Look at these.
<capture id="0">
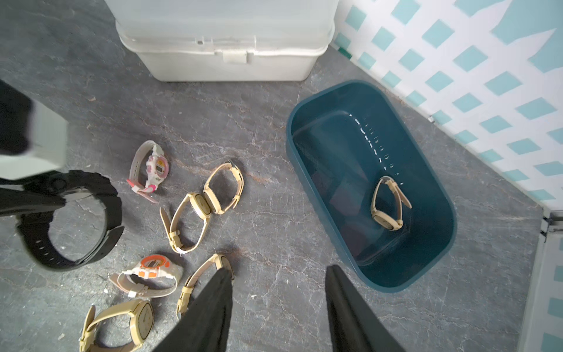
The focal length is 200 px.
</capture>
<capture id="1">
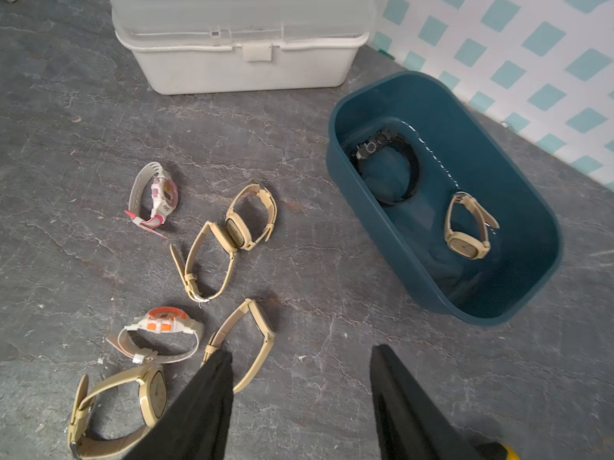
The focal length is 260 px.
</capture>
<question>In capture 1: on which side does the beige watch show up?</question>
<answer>left</answer>
